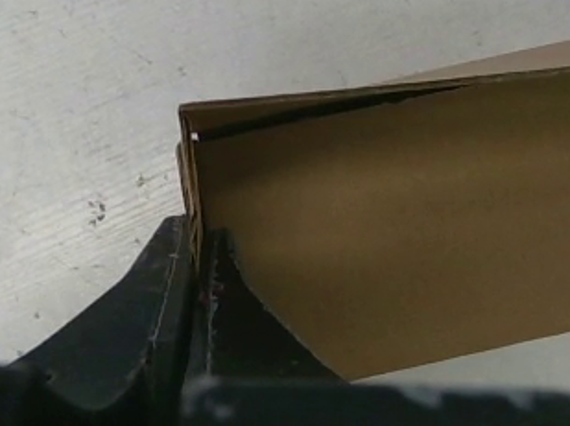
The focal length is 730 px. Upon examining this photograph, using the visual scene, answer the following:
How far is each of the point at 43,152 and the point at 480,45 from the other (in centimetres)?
22.0

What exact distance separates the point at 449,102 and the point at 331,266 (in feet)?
0.170

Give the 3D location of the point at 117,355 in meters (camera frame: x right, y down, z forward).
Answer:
(-0.019, 0.016, 0.081)

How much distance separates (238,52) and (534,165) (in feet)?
0.633

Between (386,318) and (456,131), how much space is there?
5.1 cm

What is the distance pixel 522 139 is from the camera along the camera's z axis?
0.630 ft

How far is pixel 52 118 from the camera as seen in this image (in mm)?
344

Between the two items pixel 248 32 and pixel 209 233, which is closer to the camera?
pixel 209 233

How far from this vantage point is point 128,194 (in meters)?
0.345

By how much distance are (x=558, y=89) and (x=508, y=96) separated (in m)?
0.013

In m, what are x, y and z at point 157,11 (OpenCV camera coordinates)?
(-0.063, -0.100, 0.351)

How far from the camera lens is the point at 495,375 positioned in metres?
0.351

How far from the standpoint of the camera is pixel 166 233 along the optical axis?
0.133 metres

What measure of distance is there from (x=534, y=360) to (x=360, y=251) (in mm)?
198

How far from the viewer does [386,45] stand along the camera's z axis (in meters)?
0.358

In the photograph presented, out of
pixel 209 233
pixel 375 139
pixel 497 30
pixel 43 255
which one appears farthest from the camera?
pixel 497 30

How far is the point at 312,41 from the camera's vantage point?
1.166 ft

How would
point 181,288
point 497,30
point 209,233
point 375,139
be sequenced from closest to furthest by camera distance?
point 181,288, point 209,233, point 375,139, point 497,30

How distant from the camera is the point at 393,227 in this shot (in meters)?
0.190

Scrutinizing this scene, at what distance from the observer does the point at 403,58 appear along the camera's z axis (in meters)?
0.358

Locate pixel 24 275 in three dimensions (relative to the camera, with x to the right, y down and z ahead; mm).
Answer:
(-124, 30, 339)

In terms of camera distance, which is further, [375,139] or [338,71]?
[338,71]

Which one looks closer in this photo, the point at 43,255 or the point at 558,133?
the point at 558,133
